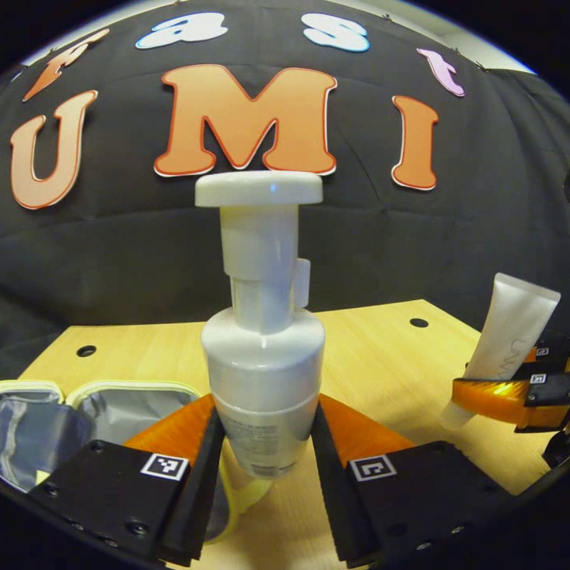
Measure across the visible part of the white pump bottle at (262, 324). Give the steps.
Real size ≈ 4.5 cm
Edges: (204, 326), (321, 323)
Size in pixels = √((321 − 204)² + (326 − 323)²) = 117 px
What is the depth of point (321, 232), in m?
0.57
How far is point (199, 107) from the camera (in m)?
0.38
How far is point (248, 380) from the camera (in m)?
0.08
